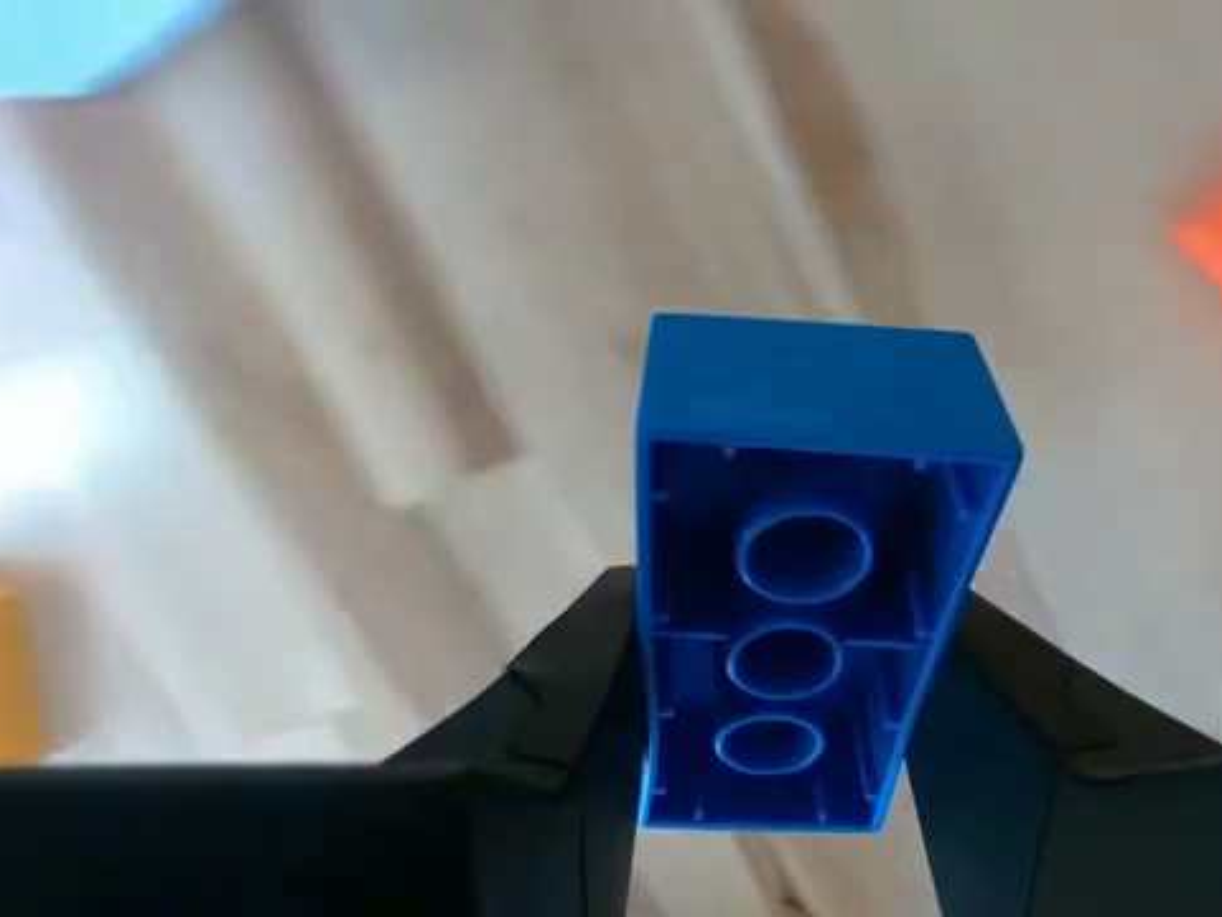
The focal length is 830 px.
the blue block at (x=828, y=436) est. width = 1.2 inches
